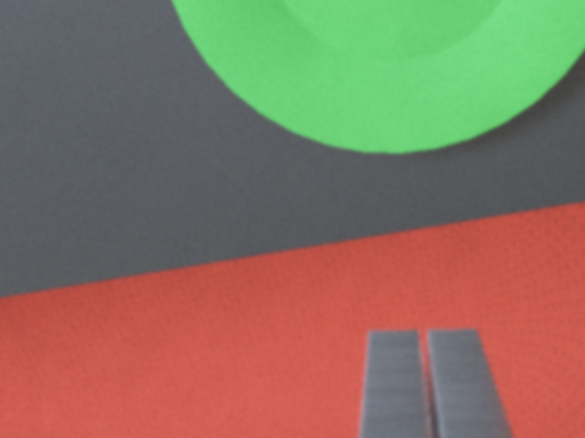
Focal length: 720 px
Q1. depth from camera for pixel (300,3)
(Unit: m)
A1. 0.338 m

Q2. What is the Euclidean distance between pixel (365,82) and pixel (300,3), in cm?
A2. 5.0 cm

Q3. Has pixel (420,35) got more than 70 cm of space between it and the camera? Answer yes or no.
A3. no

